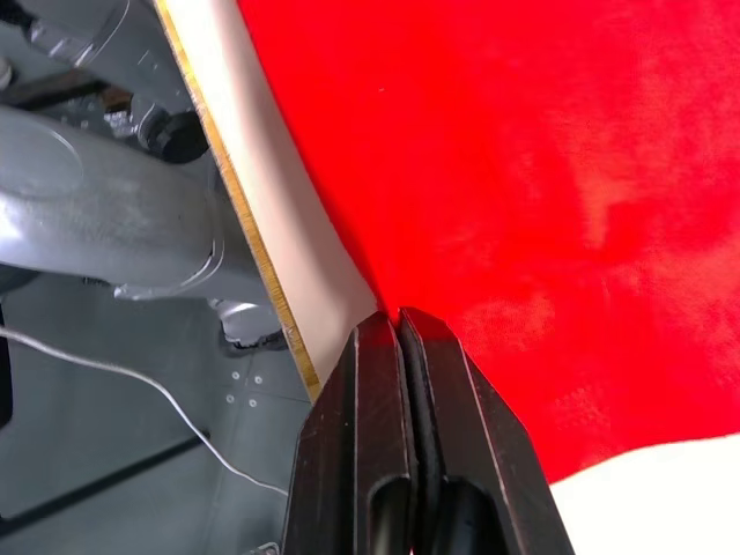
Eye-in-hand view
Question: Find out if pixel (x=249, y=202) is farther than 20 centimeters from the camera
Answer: no

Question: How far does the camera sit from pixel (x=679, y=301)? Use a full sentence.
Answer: The range from the camera to pixel (x=679, y=301) is 11.4 centimeters.

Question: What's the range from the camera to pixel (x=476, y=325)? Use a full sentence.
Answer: Looking through the camera, pixel (x=476, y=325) is about 10.7 centimeters away.

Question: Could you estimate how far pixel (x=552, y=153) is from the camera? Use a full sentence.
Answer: The estimated depth of pixel (x=552, y=153) from the camera is 11.8 centimeters.

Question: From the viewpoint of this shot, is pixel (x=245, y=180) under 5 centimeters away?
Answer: no

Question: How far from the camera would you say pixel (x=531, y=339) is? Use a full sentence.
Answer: The depth of pixel (x=531, y=339) is 10.8 centimeters.

